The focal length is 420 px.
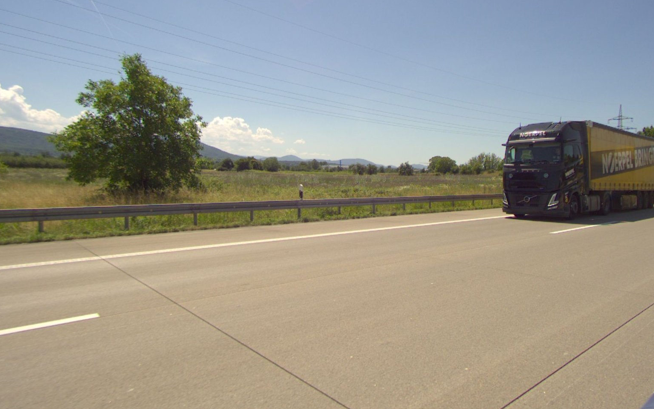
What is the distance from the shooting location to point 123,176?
83.3 ft

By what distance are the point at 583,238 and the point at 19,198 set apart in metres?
20.2

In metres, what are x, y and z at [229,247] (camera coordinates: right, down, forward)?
(-2.08, 0.89, 9.17)

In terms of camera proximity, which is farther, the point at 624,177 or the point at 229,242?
the point at 624,177

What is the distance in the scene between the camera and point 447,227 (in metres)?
13.3

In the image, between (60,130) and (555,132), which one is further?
(60,130)

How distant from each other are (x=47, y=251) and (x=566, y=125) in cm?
1720

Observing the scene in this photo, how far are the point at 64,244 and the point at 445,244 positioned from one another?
8.64 m

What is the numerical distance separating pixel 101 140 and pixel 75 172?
2.66 meters

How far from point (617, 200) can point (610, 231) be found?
10767mm

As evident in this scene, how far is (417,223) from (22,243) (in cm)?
1106

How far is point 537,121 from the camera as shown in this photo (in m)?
17.4

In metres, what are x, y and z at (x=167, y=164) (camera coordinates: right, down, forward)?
(-9.13, -2.24, 24.27)

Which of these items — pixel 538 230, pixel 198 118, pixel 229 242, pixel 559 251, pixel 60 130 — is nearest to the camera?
pixel 559 251

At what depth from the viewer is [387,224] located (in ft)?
46.0

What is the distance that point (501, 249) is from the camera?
29.5ft

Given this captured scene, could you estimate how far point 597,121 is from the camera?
17.7 meters

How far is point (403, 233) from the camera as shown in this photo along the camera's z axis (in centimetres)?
1162

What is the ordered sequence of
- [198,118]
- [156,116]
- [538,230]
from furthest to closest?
[198,118] > [156,116] > [538,230]

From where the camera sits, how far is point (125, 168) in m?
21.2

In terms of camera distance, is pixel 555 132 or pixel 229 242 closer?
pixel 229 242

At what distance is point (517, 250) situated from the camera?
886cm

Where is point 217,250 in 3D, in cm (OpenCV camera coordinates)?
(-227, 91, 886)
